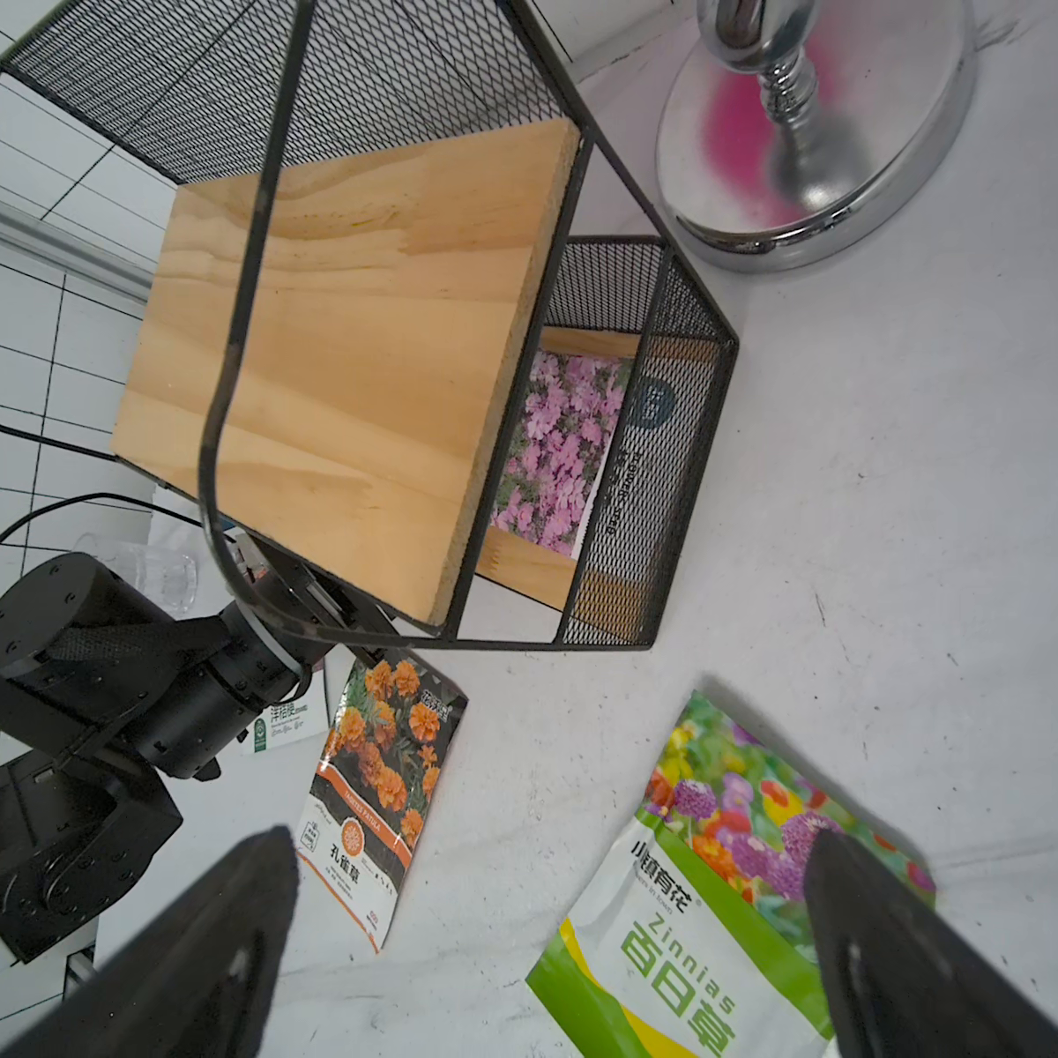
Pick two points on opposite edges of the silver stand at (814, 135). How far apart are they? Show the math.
Physical span: about 14.2 cm
Opposite edges: (659, 135), (954, 135)
Span in the image = 954 - 659 = 295 px
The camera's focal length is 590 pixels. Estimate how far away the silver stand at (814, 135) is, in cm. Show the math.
Depth = focal length * physical span / span in the image = 590 * 14.2 / 295 = 28.4 cm
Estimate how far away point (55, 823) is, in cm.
26.3
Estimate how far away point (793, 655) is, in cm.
27.7
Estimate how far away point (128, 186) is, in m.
0.59
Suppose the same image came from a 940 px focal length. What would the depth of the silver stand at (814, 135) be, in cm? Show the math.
Depth = focal length * physical span / span in the image = 940 * 14.2 / 295 = 45.2 cm
